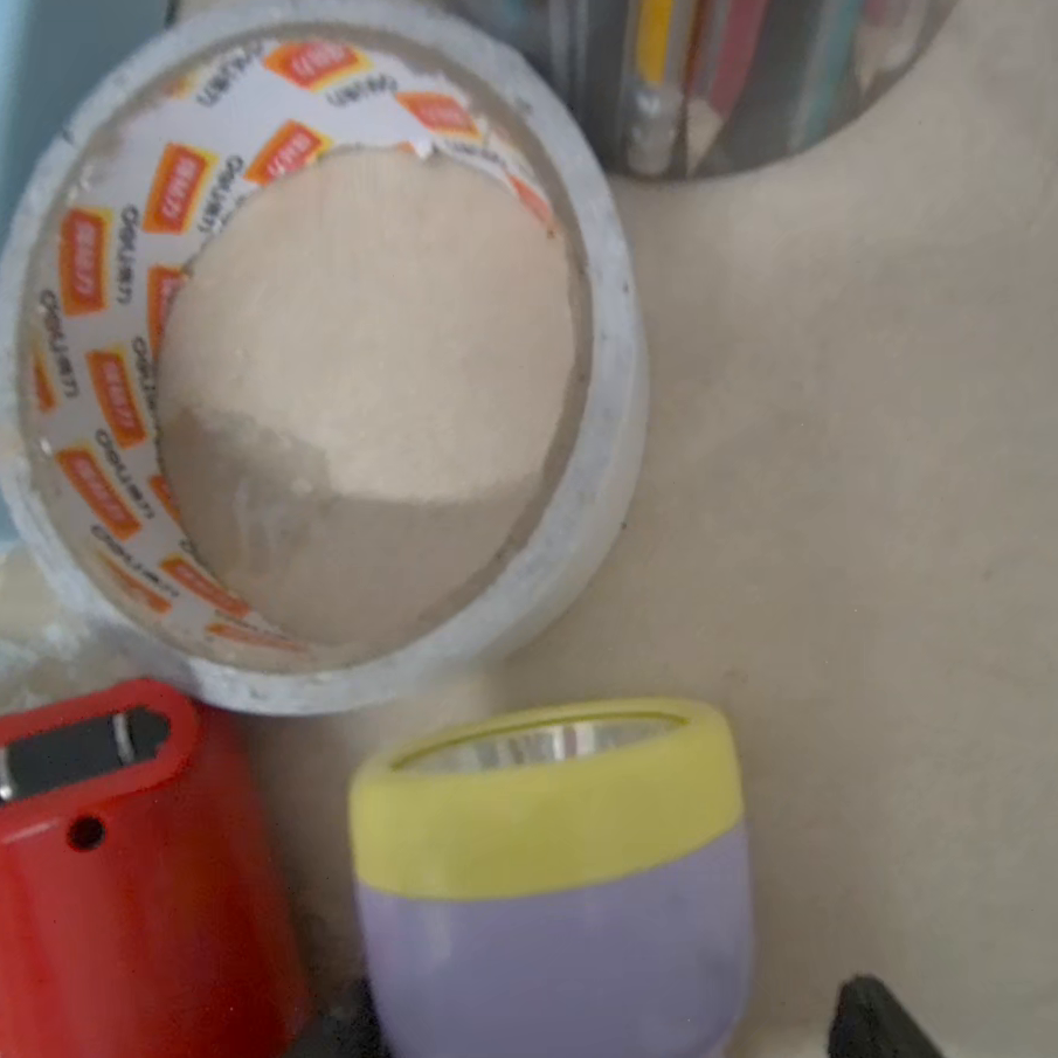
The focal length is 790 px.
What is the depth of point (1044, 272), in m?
0.114
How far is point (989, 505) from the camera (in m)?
0.114
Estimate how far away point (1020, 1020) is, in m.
0.110
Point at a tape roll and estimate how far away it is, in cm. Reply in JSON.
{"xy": [306, 71], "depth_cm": 11.3}
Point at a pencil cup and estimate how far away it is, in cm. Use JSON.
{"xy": [719, 22], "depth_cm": 9.2}
